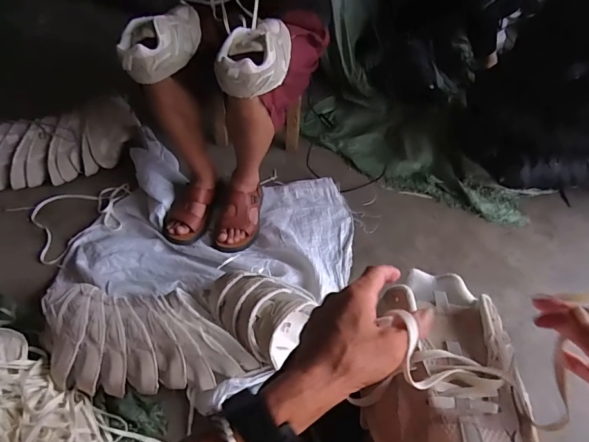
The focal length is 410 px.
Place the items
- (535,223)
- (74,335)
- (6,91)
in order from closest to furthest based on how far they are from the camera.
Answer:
(74,335), (535,223), (6,91)

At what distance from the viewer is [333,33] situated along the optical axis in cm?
185.5

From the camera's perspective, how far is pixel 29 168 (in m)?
1.581

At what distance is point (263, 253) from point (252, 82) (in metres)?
0.535

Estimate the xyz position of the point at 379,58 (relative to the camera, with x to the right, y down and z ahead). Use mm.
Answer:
(442, -847, 2166)

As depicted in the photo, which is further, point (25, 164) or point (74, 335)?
point (25, 164)

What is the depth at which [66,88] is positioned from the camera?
229.5cm

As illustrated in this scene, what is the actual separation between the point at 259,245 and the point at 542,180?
1.047 meters

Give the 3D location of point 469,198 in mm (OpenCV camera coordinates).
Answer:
(620, -78, 1467)

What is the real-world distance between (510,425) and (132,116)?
1.637m

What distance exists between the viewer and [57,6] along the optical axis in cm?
210.8

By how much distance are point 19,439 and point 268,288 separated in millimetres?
552

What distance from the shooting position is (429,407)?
0.327 metres

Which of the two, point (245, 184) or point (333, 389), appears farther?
point (245, 184)

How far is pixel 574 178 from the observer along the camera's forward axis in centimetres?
151.8

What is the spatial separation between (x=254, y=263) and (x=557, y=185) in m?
1.153

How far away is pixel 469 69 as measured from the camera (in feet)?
6.926

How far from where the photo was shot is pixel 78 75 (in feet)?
7.625

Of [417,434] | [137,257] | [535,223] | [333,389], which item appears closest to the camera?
[333,389]

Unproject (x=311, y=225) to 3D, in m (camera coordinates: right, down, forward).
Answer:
(0.054, 0.016, 1.339)

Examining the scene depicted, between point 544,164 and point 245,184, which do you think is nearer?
point 245,184

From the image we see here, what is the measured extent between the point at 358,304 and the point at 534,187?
4.855 ft

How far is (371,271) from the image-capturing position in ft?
1.151
